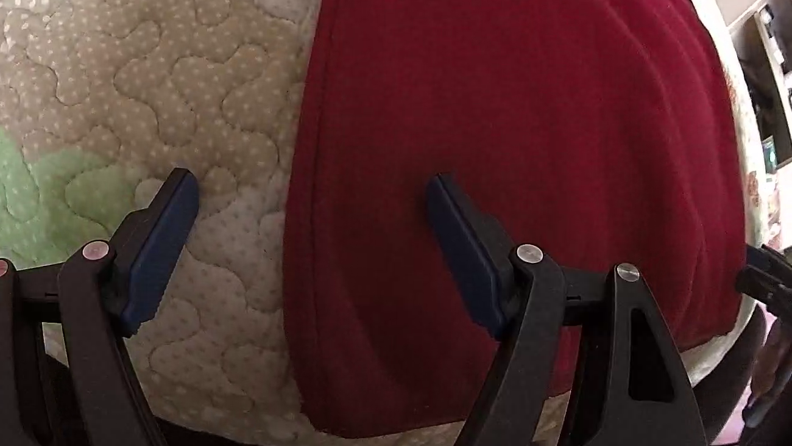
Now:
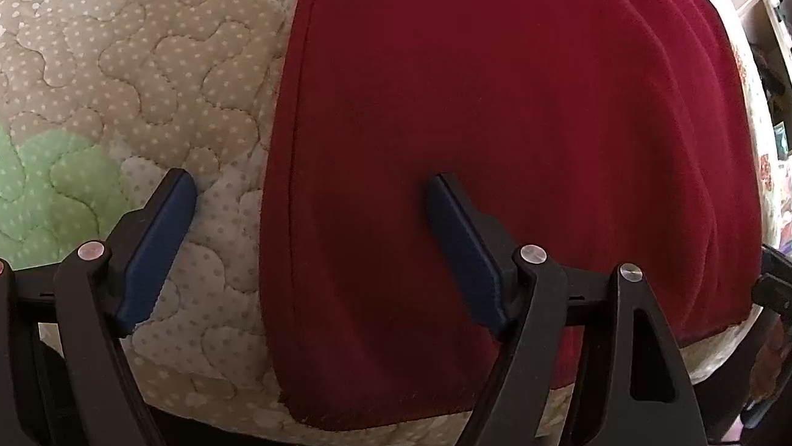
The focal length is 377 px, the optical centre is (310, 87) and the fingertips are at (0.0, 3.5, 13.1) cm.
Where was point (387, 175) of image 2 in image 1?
[399, 195]
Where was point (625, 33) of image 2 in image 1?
[620, 54]
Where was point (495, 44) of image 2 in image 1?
[499, 67]
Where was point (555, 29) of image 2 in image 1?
[555, 51]
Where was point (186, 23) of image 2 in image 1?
[204, 44]
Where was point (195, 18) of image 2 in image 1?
[212, 39]
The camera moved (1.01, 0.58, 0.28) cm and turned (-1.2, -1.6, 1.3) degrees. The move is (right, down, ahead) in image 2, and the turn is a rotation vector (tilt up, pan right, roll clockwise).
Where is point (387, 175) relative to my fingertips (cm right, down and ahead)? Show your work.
In image 1: (399, 195)
Lens distortion: too large to triangulate
Estimated depth: about 11.1 cm
Right of the camera: about 2.4 cm
Down from the camera: about 2.7 cm
From the fingertips = (right, down, depth) - fingertips = (2.4, 2.7, 11.1) - (0.0, 3.5, 13.1) = (2.4, -0.8, -2.0) cm
Is that point where the fingertips would close? maybe
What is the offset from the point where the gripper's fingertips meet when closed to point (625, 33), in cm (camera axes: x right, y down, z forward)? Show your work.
In image 1: (620, 54)
Lens distortion: too large to triangulate
Estimated depth: about 15.0 cm
Right of the camera: about 17.2 cm
Down from the camera: about -2.9 cm
From the fingertips = (right, down, depth) - fingertips = (17.2, -2.9, 15.0) - (0.0, 3.5, 13.1) = (17.2, -6.4, 1.9) cm
Is that point where the fingertips would close? no
